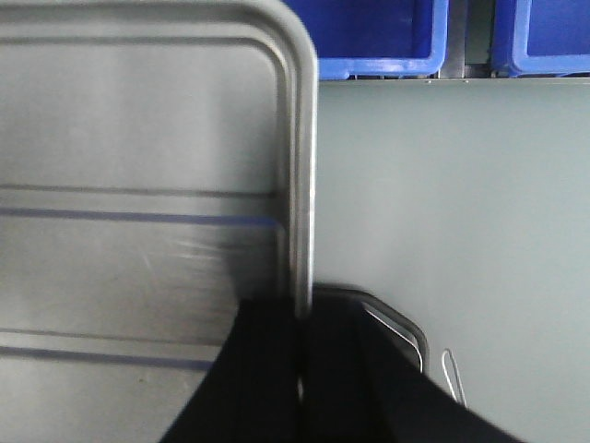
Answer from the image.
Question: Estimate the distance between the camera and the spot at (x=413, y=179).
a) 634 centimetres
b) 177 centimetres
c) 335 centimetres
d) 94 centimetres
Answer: d

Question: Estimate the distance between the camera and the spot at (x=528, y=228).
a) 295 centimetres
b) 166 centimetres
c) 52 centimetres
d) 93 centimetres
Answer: d

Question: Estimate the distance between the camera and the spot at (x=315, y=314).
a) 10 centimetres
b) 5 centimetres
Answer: a

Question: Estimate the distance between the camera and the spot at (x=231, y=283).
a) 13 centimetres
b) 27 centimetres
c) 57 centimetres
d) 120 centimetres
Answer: a

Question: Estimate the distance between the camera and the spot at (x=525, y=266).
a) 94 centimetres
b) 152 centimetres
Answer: a

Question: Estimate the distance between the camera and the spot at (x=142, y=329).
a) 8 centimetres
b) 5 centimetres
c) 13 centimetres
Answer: c

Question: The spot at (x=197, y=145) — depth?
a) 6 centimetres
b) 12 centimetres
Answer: b

